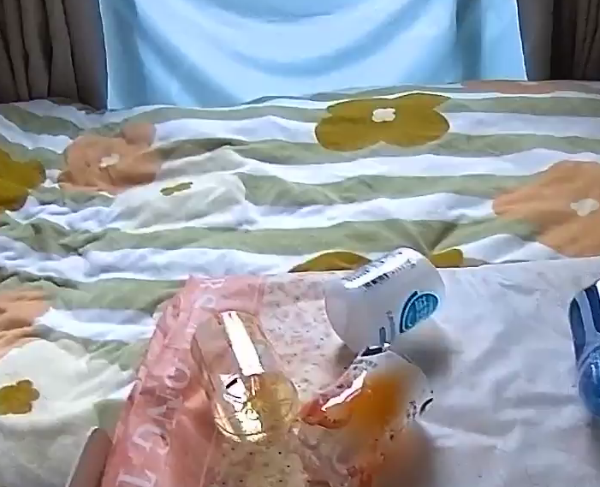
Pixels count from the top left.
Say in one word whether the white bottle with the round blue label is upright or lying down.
Lying
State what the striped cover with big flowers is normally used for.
Covering a bed
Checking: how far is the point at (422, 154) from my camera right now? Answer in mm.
1123 millimetres.
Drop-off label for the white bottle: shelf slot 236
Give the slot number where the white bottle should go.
Slot 236
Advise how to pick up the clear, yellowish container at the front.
Grip it gently around its sides so that the thin, clear walls aren't crushed.
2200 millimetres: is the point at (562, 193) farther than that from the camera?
No.
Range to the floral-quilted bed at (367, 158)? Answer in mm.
1143 millimetres.
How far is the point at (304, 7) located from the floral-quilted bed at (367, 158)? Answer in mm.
665 millimetres.
